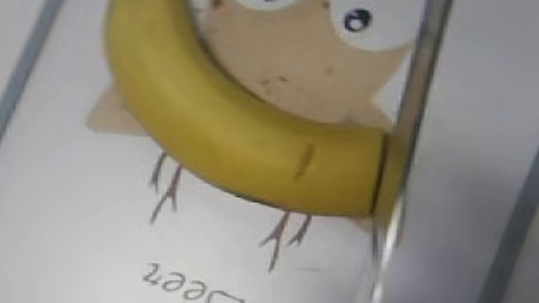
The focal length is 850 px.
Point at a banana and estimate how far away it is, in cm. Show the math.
Position in the image: (269, 156)
Edges: (108, 15), (367, 214)
Span in pixels = √((367 − 108)² + (214 − 15)²) = 327 px
Real span ≈ 12.9 cm
Depth = focal length × real span / span in pixels = 850 × 12.9 / 327 = 33.5 cm
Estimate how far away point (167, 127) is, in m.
0.330
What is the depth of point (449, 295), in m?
0.336
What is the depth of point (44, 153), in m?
0.358
